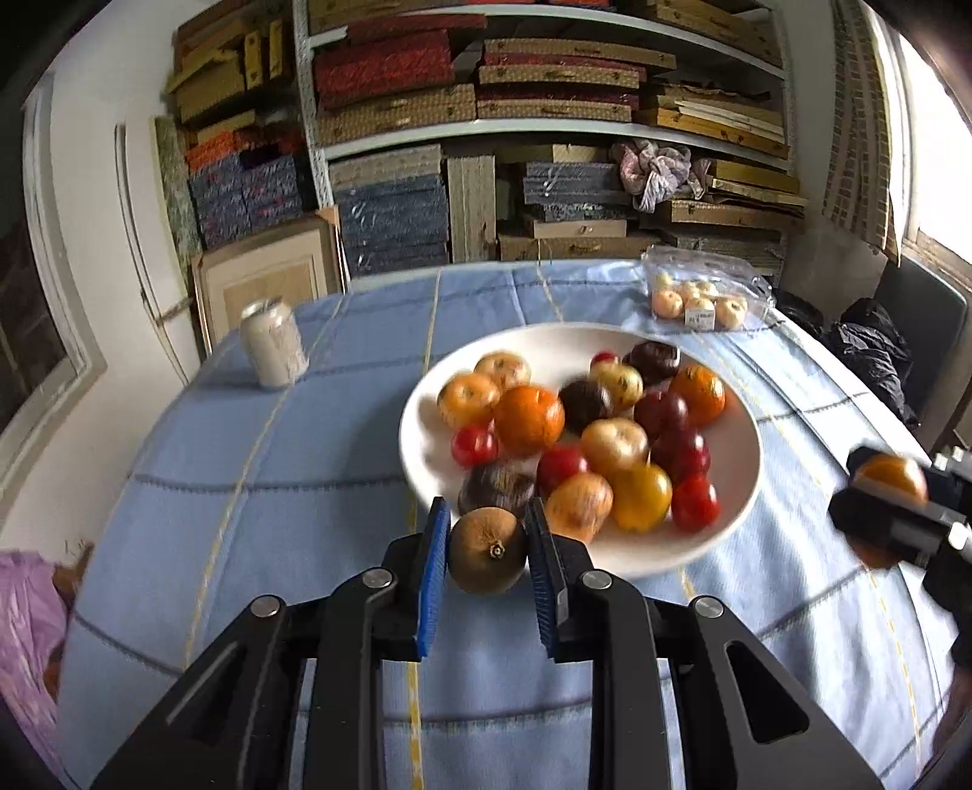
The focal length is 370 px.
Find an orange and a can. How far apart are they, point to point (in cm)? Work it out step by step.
Orange: pixel (528, 415), depth: about 23.6 cm
Can: pixel (271, 341), depth: about 33.7 cm
Offset across the image: about 26.2 cm
Depth offset = 33.7 - 23.6 = 10.1 cm
Distance = sqrt(offset across the image^2 + depth offset^2) = sqrt(26.2^2 + 10.1^2) = 28.1 cm
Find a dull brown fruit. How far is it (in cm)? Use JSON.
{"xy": [487, 541], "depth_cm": 10.6}
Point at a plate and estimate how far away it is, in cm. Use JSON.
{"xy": [558, 352], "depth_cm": 34.4}
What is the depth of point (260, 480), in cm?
26.5
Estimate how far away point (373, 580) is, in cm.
7.7
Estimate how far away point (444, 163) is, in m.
1.08
